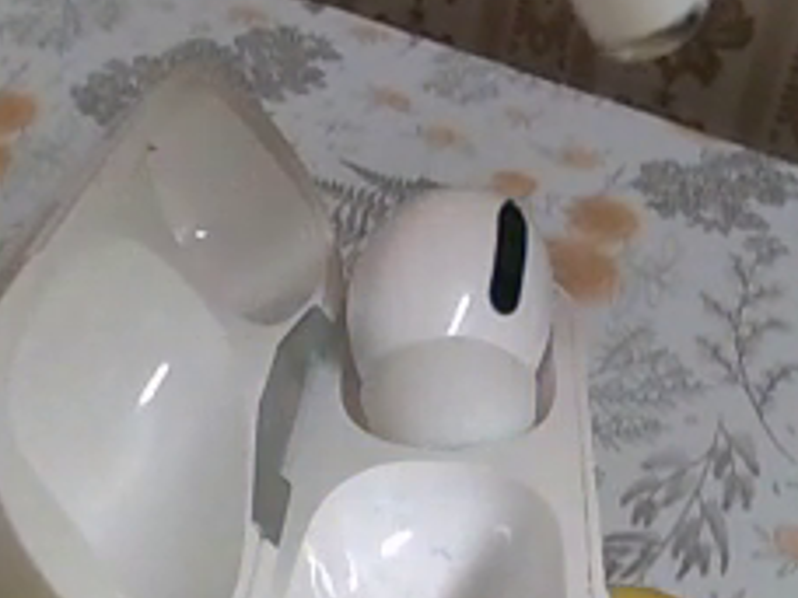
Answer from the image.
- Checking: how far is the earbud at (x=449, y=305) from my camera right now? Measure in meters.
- 0.093 meters
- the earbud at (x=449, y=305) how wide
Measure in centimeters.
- 1.4 centimeters
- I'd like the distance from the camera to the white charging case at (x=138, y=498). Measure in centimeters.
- 7.0 centimeters
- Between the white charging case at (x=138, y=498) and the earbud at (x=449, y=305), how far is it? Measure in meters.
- 0.030 meters
